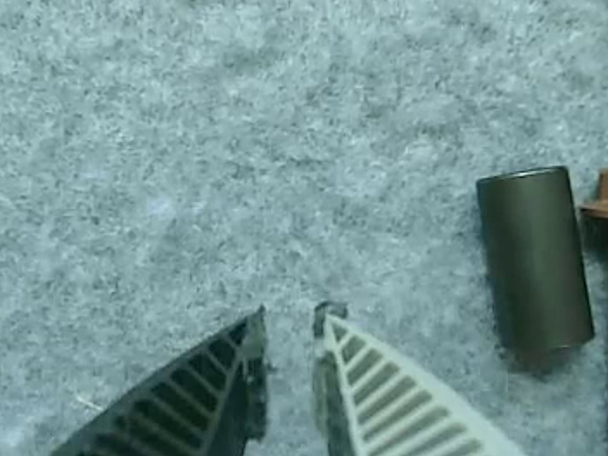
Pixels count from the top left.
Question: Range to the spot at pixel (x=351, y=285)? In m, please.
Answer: Roughly 0.163 m from the viewpoint.

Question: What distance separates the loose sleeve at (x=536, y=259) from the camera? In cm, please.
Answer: Estimated at 14.6 cm.

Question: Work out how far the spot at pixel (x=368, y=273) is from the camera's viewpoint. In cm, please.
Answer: That's 16.3 cm.

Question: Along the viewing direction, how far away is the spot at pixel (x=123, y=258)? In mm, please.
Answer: Estimated at 166 mm.

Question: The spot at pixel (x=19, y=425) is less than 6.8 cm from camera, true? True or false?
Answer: False

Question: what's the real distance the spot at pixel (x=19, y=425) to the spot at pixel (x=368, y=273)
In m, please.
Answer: Straight line: 0.082 m.

